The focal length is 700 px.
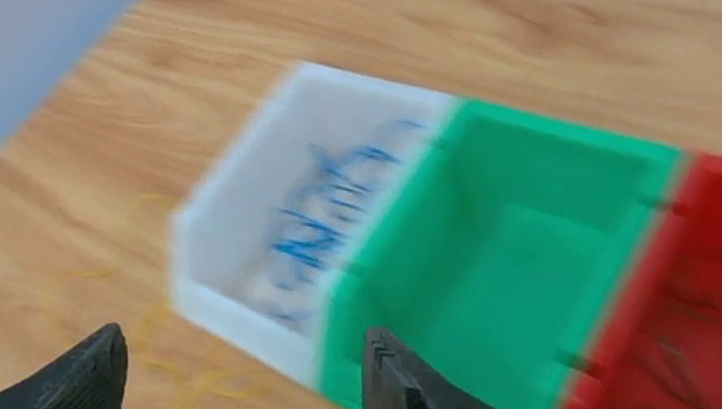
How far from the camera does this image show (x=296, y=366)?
0.38 meters

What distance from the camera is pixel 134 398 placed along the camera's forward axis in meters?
0.44

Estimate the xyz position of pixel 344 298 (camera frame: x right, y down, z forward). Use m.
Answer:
(-0.009, 0.048, 0.354)

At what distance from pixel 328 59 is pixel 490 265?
24.6 centimetres

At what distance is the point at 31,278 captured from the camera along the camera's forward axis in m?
0.53

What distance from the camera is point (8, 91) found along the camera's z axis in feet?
2.24

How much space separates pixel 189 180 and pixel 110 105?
150mm

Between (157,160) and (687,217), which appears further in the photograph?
(157,160)

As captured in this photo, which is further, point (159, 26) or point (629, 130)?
point (159, 26)

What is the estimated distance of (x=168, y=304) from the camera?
0.48 meters

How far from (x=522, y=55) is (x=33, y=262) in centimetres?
41.4

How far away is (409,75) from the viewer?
55.2cm

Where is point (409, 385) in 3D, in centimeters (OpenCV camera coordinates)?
(0.7, 2.8, 10.7)

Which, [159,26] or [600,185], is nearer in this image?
[600,185]

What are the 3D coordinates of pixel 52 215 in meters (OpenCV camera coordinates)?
(-0.265, 0.009, 0.568)

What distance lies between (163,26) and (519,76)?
360 millimetres

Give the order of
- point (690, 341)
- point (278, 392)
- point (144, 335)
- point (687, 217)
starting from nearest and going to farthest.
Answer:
point (687, 217), point (690, 341), point (278, 392), point (144, 335)

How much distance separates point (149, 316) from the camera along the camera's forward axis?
1.567ft

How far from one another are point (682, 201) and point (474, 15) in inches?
11.09

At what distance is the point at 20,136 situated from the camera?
0.65 metres

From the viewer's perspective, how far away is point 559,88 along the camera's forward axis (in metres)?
0.50

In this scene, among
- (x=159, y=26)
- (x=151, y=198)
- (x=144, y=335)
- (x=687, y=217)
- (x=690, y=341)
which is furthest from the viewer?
(x=159, y=26)

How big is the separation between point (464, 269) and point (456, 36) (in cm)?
21.2
